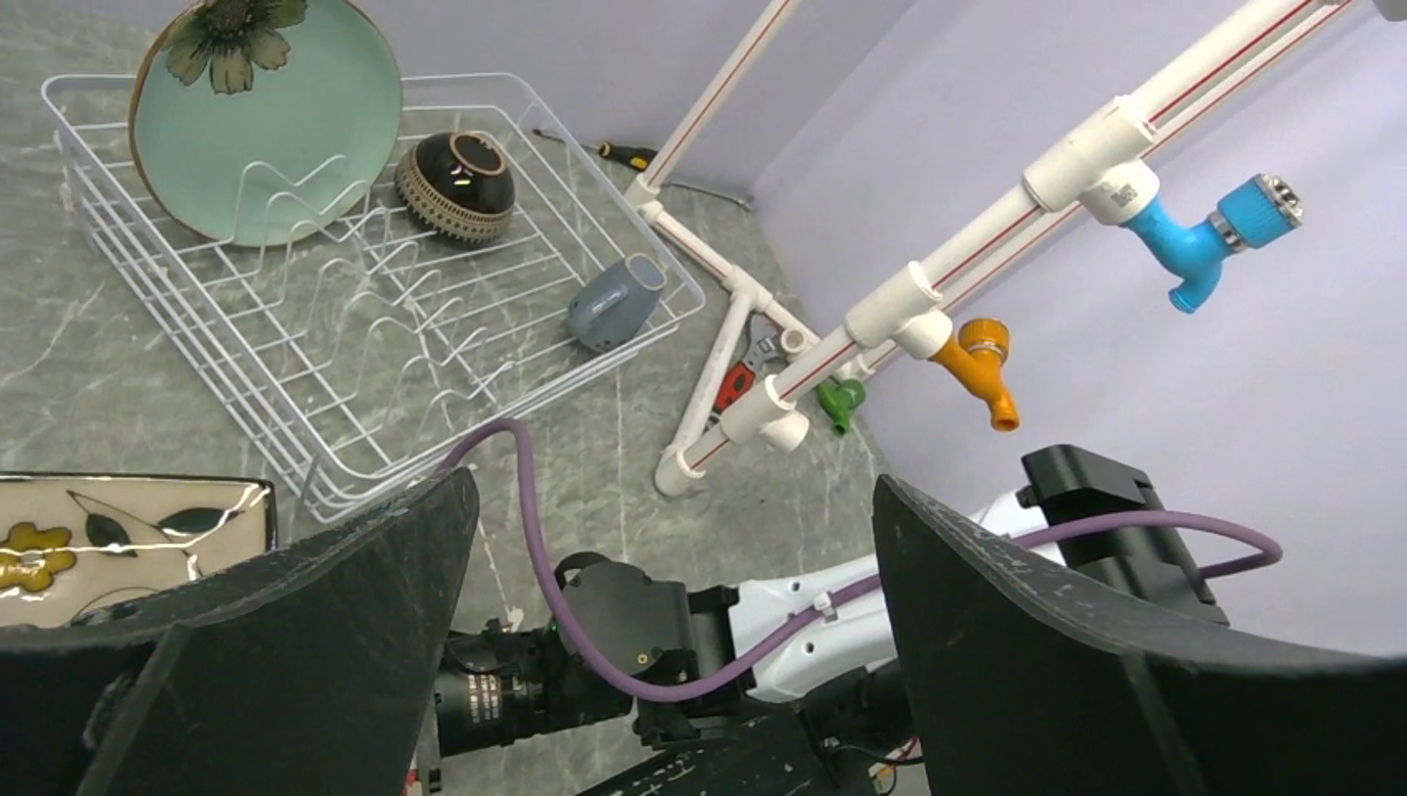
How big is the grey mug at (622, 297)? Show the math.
Physical span ≈ 10.1 cm
Opposite edges: (580, 340), (656, 264)
Span in the image = √((656 − 580)² + (340 − 264)²) = 107 px
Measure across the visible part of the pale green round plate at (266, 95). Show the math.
Physical span ≈ 19.0 cm
Opposite edges: (130, 122), (399, 122)
Span in the image = 399 − 130 = 269 px
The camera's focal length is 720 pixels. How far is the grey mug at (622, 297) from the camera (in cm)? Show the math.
Distance from the camera = focal length × physical span ÷ span in the image = 720 × 10.1 ÷ 107 = 68.0 cm
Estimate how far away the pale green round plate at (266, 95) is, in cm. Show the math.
Distance from the camera = focal length × physical span ÷ span in the image = 720 × 19.0 ÷ 269 = 50.9 cm
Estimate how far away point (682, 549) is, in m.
0.665
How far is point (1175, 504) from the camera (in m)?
0.756
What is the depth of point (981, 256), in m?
0.459
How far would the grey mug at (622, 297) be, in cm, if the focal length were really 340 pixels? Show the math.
Distance from the camera = focal length × physical span ÷ span in the image = 340 × 10.1 ÷ 107 = 32.1 cm
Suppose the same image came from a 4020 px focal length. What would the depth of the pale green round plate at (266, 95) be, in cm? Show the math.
Distance from the camera = focal length × physical span ÷ span in the image = 4020 × 19.0 ÷ 269 = 283.9 cm
